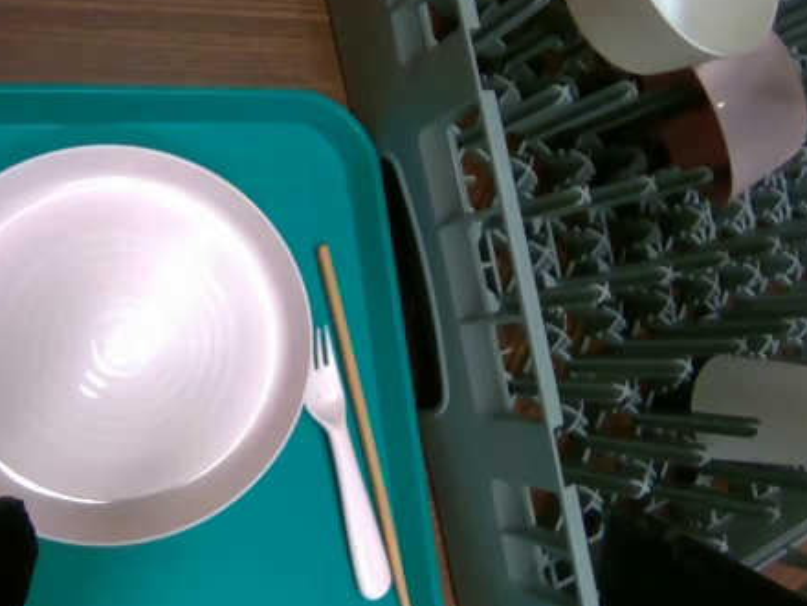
Along where the gripper points, the separation between its tips and the wooden stick is 250 millimeters.
From the end effector fingertips to the white plate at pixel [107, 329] it is 222 millimeters.
The fingertips would come level with the white fork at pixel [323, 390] after a forward move of 208 millimeters.
Projected onto the approach axis, the distance from the fingertips to the white bowl at pixel [657, 30] comes to 232 millimeters.
Laterally, the white fork lies away from the gripper tips by 3 millimeters to the right.
